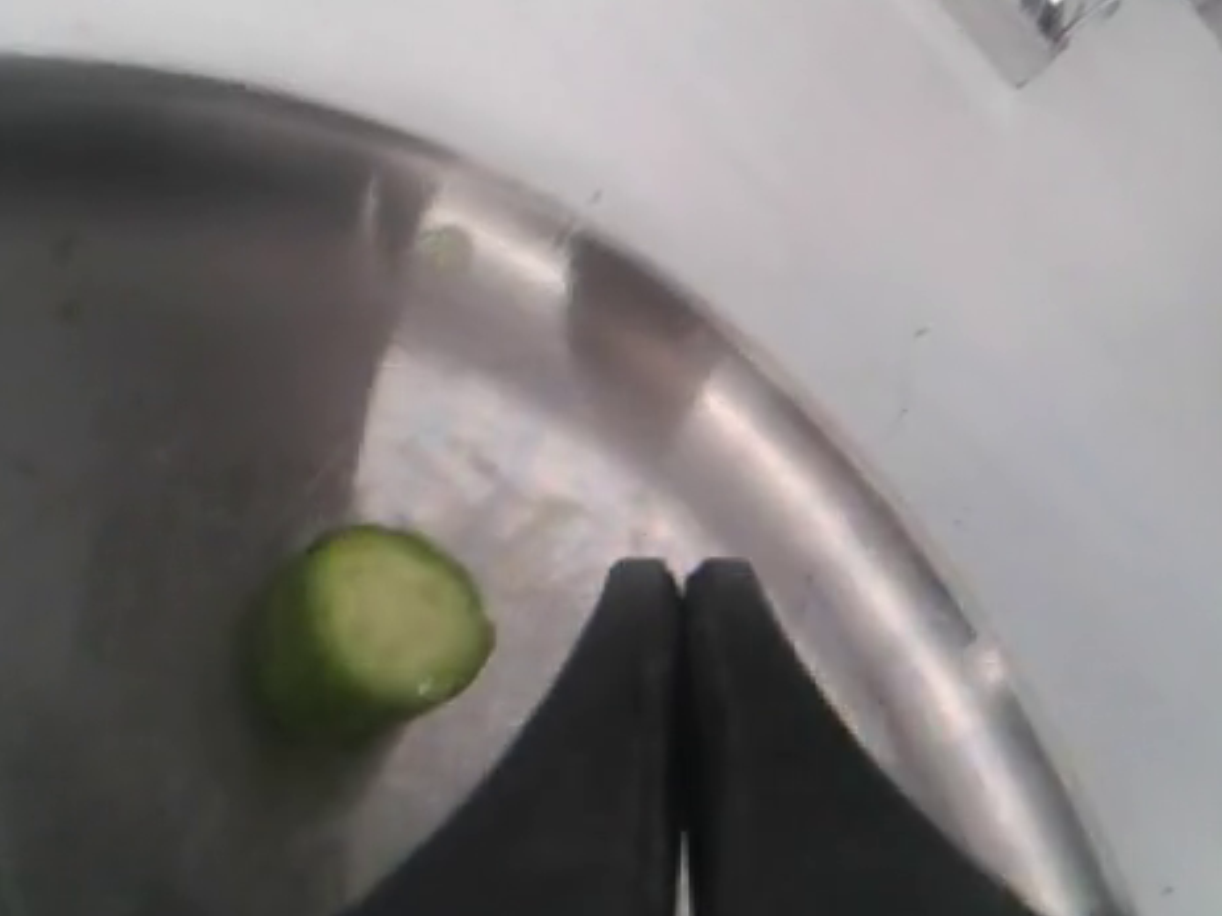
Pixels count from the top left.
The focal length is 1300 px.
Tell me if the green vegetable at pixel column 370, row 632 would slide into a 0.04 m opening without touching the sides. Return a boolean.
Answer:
True
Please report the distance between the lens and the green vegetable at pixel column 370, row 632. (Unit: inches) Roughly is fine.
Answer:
Approximately 6 in
